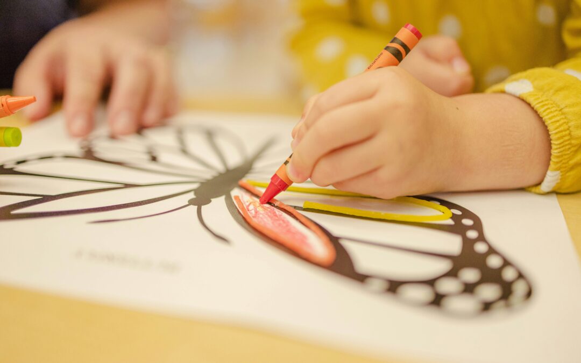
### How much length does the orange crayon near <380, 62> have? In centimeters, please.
8.5 centimeters.

